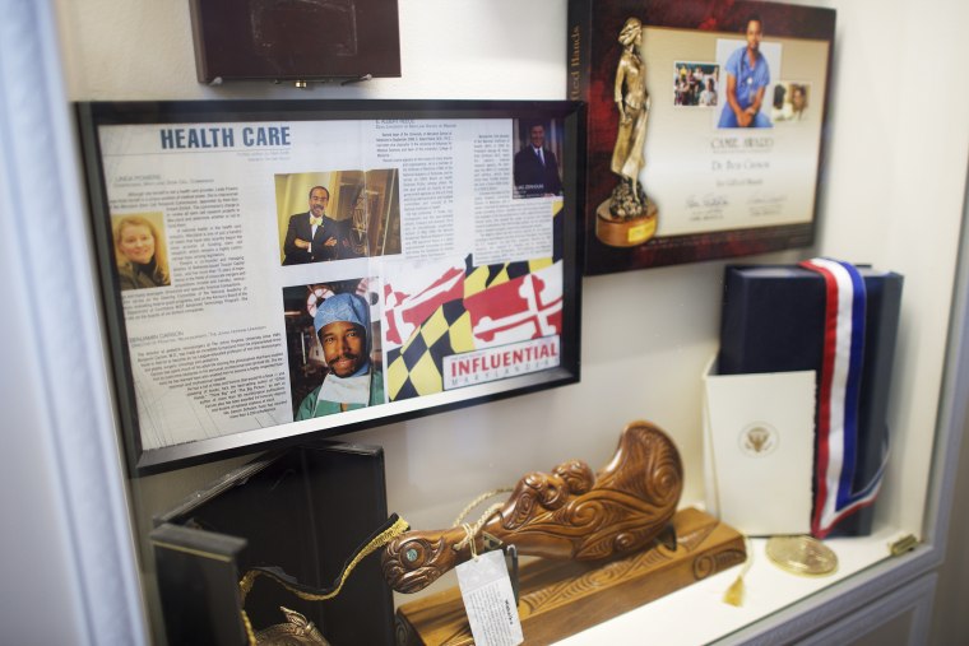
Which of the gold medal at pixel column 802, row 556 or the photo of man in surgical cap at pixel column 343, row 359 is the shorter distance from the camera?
the photo of man in surgical cap
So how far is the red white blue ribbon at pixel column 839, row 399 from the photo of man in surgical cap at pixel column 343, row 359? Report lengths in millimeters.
552 millimeters
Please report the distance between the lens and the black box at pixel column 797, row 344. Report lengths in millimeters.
1048 millimeters
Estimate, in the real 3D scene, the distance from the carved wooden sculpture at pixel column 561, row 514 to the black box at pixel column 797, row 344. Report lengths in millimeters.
329 millimeters
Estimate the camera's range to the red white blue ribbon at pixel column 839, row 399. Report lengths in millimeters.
1062 millimeters
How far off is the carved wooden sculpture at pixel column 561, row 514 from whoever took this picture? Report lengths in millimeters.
932 millimeters
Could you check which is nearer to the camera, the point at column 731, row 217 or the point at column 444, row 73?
the point at column 444, row 73
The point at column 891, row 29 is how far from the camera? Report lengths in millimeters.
1042 millimeters
